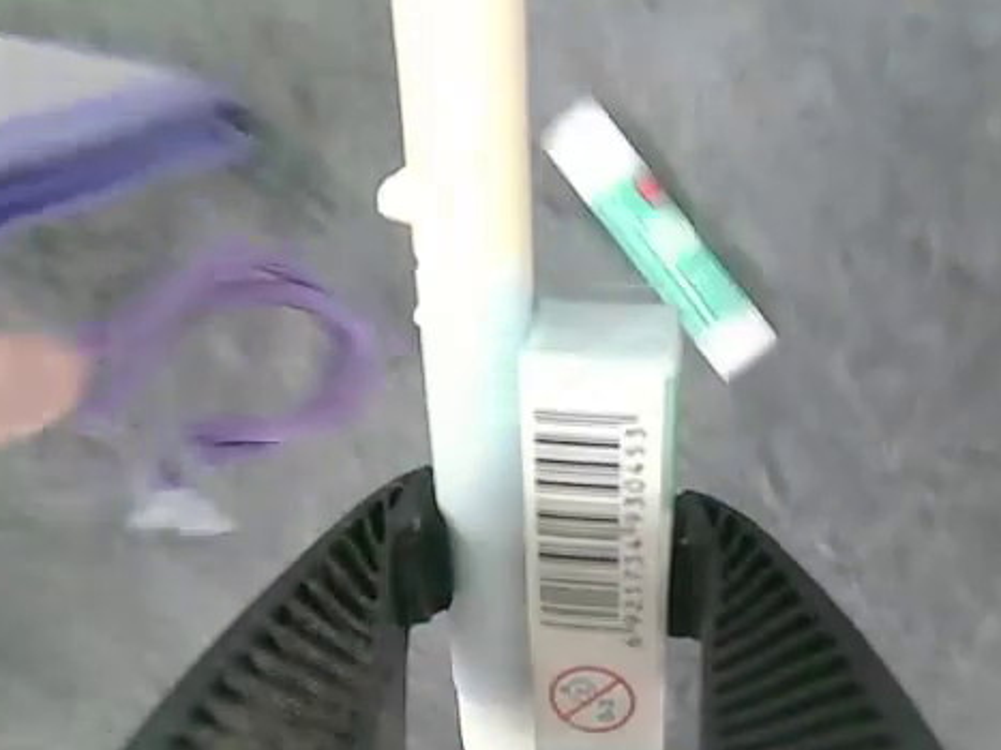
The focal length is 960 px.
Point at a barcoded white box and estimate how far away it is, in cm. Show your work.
Pixel: (601, 528)
Edges: (525, 546), (669, 552)
Apparent span = √((669 − 525)² + (552 − 546)²) = 144 px
Physical span ≈ 1.8 cm
Depth = focal length × physical span / apparent span = 960 × 1.8 / 144 = 12.0 cm
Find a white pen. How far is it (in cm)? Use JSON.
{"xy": [457, 273], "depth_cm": 10.9}
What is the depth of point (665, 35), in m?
0.285
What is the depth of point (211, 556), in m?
0.269
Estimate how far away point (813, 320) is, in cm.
28.3
